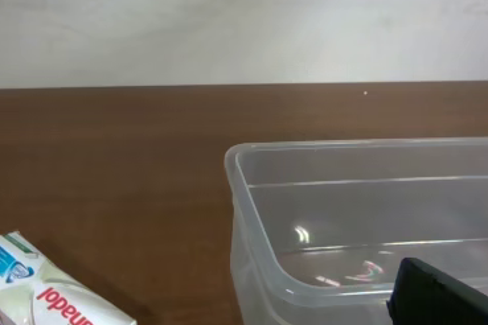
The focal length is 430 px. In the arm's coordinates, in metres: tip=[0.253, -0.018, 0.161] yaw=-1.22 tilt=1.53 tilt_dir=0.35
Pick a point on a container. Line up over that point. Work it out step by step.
Container: at (476, 205)
Where the gripper would land: below the picture
Offset right in the picture ≈ 0.240 m
Offset up in the picture ≈ 0.207 m
Picture right, in the arm's axes = (cos(yaw), sin(yaw)) = (cos(-1.22), sin(-1.22)) = (0.344, -0.939)
Picture up, in the arm's axes = (-sin(yaw), cos(yaw)) = (0.939, 0.344)
Move = offset right × picture right + offset up × picture up = 0.240 × (0.344, -0.939) + 0.207 × (0.939, 0.344) = (0.277, -0.154) m
New position = tip + move = (0.253, -0.018) + (0.277, -0.154) = (0.530, -0.172) m
Distance to move = √(0.277² + (-0.154)²) = 0.317 m
Lined up already (within 0.02 m)? 0.317 ≥ 0.02, so no
